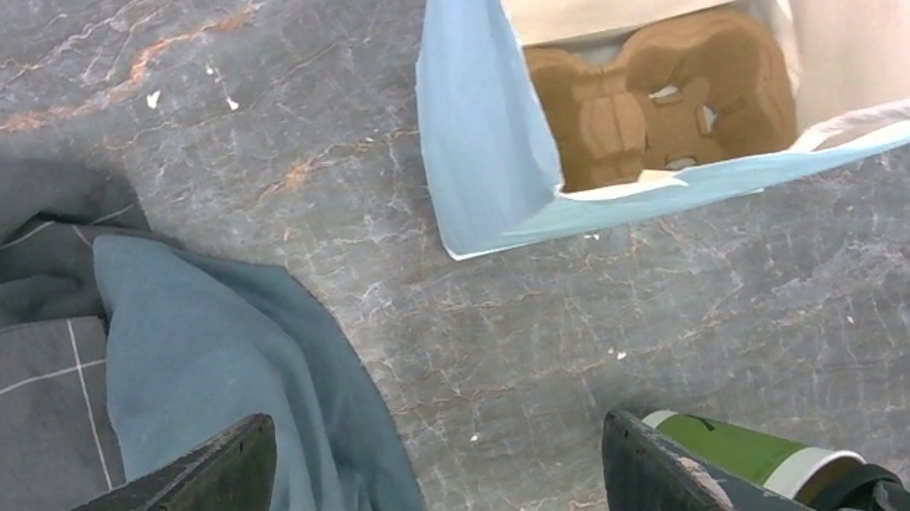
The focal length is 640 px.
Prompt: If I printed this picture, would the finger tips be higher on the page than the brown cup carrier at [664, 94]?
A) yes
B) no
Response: B

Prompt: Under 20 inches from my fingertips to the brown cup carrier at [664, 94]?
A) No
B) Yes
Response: B

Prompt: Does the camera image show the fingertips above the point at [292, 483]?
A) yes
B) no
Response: A

